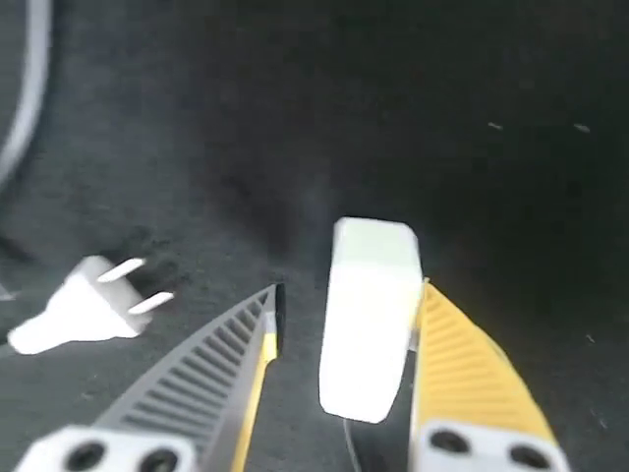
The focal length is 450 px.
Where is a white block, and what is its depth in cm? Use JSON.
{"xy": [374, 290], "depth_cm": 10.4}
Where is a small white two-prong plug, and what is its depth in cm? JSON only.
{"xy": [96, 305], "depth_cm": 12.5}
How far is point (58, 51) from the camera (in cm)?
10.8
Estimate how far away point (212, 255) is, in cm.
13.3
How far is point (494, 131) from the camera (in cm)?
11.6
